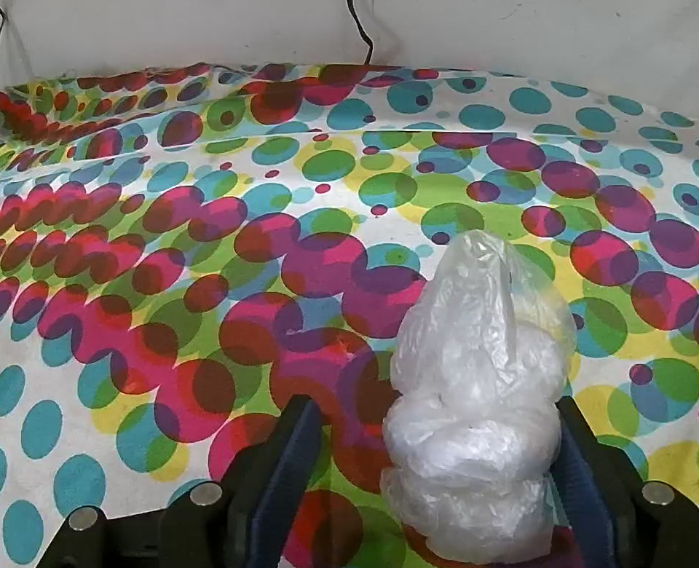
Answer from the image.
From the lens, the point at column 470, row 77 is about 23.8 centimetres away.
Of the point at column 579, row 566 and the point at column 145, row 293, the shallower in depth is the point at column 579, row 566.
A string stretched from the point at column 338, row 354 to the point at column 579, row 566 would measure 9.5 centimetres.
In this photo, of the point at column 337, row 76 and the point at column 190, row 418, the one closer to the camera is the point at column 190, row 418.
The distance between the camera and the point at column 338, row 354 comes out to 14.0 centimetres.
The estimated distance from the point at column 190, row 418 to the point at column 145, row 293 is 6.1 centimetres.
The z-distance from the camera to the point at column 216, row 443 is 12.6 centimetres.
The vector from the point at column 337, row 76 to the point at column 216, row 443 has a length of 22.2 centimetres.
